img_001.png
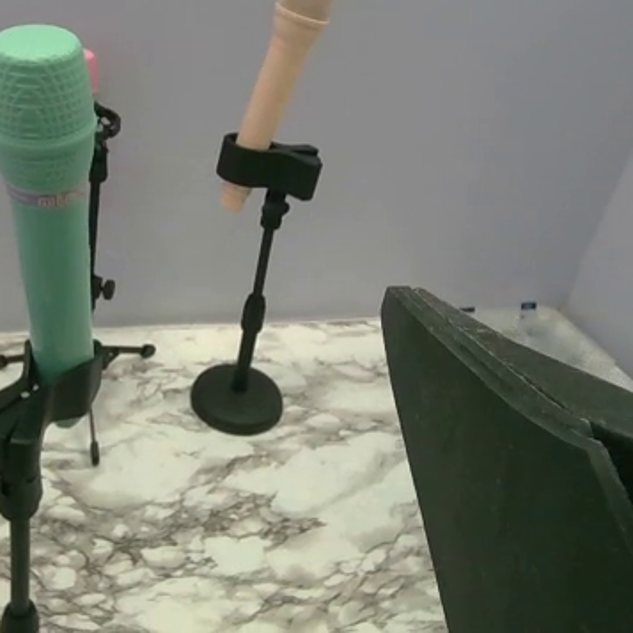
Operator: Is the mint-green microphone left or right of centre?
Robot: left
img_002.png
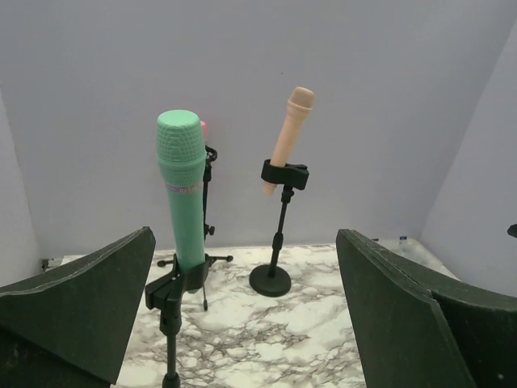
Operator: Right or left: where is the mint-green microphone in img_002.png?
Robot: left
